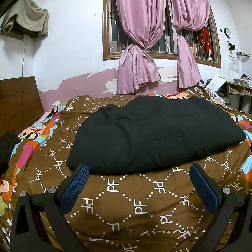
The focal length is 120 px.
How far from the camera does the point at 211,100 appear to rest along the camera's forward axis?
39.49 inches

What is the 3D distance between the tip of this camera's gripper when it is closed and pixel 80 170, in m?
0.06

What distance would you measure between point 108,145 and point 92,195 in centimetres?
11.9

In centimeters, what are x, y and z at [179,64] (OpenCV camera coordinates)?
(59.8, -72.6, 113.7)

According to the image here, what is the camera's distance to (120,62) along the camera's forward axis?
3.514ft

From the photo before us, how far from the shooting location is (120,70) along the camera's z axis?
110.8cm

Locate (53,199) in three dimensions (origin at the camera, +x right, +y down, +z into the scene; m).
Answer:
(-0.049, 0.047, 0.056)

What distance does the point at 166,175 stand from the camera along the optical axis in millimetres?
242

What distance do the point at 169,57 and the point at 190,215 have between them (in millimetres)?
1430

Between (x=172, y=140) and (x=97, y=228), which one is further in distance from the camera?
(x=172, y=140)

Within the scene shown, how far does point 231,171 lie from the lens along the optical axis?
0.710ft

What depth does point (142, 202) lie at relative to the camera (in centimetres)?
19.7

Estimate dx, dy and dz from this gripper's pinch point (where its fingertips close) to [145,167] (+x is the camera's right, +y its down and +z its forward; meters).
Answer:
(0.027, 0.048, 0.112)

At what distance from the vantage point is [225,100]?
0.93 meters

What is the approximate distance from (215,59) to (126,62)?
134.0 cm

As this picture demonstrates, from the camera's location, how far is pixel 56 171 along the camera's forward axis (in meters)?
0.25

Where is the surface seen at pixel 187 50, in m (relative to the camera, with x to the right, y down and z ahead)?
(0.705, -0.918, 1.067)

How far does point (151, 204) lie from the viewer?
0.630 feet

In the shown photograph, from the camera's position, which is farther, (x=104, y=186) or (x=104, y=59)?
(x=104, y=59)

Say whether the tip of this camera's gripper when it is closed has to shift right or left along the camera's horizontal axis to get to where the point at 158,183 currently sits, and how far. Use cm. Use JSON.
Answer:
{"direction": "right", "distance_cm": 5.4}

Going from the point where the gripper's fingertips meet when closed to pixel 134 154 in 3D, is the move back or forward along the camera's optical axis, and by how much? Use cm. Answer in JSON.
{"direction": "forward", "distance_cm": 11.1}

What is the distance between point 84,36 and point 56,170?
4.142ft

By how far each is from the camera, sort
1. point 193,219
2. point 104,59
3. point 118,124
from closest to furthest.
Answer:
point 193,219, point 118,124, point 104,59

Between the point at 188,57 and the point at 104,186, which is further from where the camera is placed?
the point at 188,57

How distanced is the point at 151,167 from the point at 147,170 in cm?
1.9

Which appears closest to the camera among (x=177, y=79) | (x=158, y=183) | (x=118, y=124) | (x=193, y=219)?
(x=193, y=219)

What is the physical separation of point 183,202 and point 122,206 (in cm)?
12.5
